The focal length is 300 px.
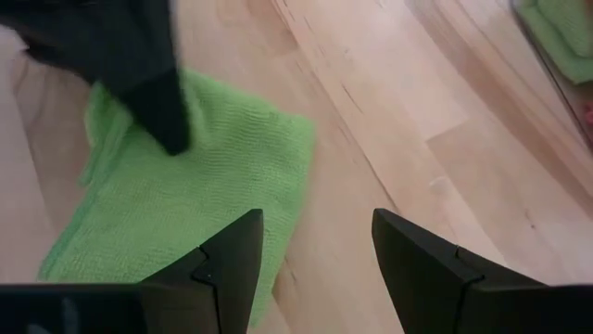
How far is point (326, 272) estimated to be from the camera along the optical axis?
0.171 metres

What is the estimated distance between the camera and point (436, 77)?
235mm

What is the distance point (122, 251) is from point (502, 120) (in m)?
0.267

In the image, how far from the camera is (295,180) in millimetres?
171

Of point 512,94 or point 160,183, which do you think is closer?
point 160,183

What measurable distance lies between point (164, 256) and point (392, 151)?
6.00 inches

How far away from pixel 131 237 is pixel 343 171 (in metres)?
0.125

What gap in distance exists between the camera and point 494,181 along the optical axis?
20.8 cm

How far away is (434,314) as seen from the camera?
2.77 inches

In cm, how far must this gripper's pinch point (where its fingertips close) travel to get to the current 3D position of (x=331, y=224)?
7.4

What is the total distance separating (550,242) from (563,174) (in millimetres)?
57

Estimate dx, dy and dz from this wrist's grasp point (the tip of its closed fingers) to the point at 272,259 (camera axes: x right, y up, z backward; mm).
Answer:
(-23, -30, -52)

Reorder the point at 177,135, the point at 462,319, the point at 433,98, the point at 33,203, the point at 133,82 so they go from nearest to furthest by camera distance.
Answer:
the point at 462,319, the point at 133,82, the point at 177,135, the point at 33,203, the point at 433,98

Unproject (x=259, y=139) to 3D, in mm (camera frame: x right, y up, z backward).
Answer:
(-20, 17, -171)

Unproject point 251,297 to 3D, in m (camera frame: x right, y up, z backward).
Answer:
(-0.013, -0.038, -0.089)

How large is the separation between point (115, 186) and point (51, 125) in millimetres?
70

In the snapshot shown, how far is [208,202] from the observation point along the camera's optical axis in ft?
0.521

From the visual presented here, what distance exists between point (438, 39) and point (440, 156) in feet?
0.358

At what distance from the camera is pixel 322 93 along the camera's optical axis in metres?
0.214

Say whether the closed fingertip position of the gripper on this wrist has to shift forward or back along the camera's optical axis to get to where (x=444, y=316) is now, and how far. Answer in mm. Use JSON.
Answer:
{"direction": "back", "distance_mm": 42}

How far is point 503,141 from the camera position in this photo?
0.727ft

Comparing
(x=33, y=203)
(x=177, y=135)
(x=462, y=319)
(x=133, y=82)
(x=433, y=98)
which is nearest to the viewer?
(x=462, y=319)

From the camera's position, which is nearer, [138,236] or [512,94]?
[138,236]

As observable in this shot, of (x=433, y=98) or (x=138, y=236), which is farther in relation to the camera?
(x=433, y=98)

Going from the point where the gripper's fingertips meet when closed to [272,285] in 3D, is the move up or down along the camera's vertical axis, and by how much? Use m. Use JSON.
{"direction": "down", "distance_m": 0.044}

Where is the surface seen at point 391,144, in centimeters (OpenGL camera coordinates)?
(6.6, 1.7, -20.7)

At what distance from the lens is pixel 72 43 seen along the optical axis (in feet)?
0.338
